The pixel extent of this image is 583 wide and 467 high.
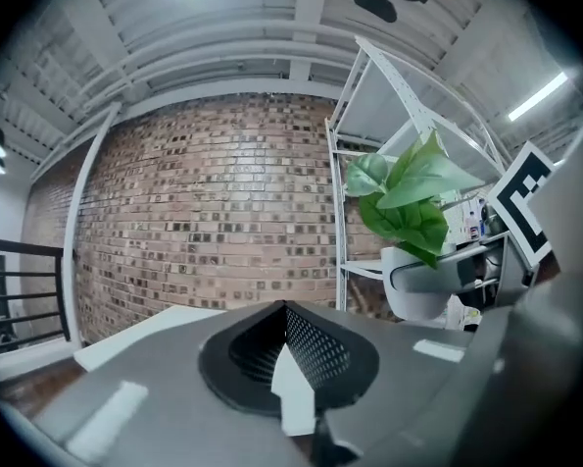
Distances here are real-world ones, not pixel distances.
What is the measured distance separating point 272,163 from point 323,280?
28.93 inches

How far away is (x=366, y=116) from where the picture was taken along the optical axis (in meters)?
0.69

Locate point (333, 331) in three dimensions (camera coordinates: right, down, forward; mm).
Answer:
(22, 50, 66)

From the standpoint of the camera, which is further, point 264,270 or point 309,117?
point 309,117

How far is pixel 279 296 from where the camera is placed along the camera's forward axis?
73.6 cm

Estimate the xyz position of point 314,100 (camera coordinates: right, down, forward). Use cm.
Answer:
(19.5, -108.3, 95.8)

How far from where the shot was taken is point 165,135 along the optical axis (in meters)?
0.78

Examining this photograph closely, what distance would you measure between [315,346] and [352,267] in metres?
0.61

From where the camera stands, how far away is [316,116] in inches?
36.62

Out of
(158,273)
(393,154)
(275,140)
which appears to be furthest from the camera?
(275,140)

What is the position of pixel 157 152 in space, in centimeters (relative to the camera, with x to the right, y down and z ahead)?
(-97.1, -58.9, 75.7)

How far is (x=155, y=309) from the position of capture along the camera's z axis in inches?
24.80

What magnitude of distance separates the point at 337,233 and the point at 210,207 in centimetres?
71.3

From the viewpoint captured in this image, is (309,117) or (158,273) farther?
(309,117)

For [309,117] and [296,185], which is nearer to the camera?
[296,185]

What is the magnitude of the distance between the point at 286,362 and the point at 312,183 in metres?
0.84

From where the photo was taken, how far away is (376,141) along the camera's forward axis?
896 mm

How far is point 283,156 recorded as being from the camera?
2.782 ft

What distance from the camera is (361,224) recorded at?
842 millimetres

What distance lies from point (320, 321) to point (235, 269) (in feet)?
2.40

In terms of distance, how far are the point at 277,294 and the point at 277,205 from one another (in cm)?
47.8

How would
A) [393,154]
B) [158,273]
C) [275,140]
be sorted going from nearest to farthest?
[393,154], [158,273], [275,140]

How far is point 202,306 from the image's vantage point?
67.8 cm
